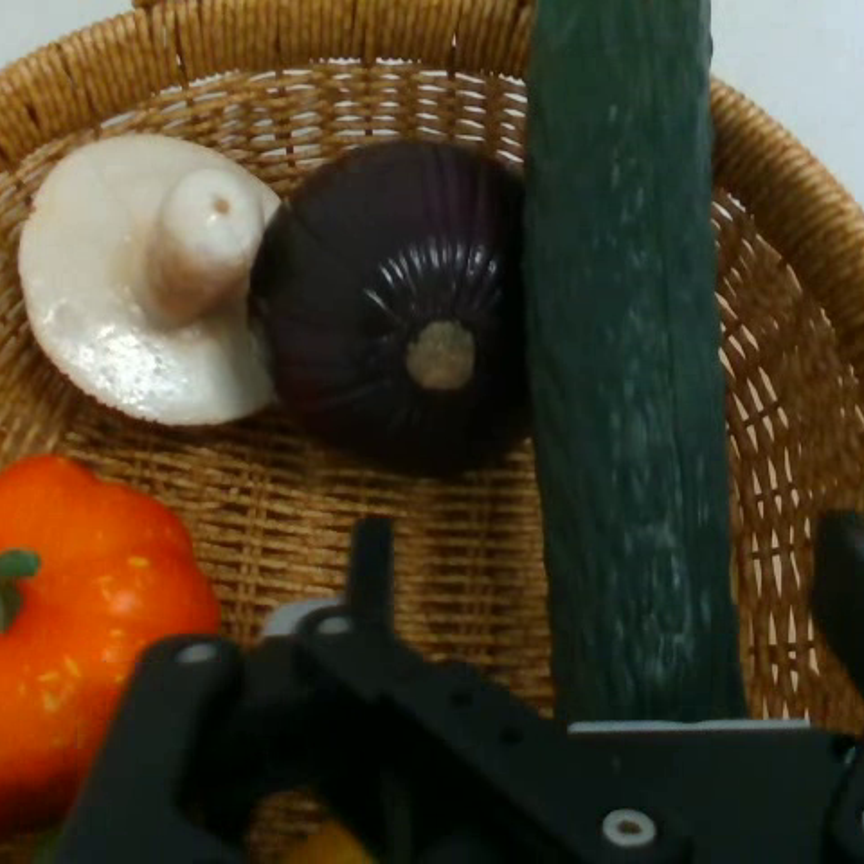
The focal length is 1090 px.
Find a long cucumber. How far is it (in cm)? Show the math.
Position in the image: (627, 360)
Endpoints: (530, 364), (719, 355)
Size in pixels = sqrt((719 - 530)**2 + (364 - 355)**2) = 189 px
Actual size ~ 3.7 cm
Distance = focal length * actual size / size in pixels = 1090 * 3.7 / 189 = 21.3 cm
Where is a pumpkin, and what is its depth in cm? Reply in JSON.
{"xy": [0, 641], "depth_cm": 22.9}
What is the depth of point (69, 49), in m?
0.27
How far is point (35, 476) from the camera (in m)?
0.25
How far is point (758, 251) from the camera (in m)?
0.27
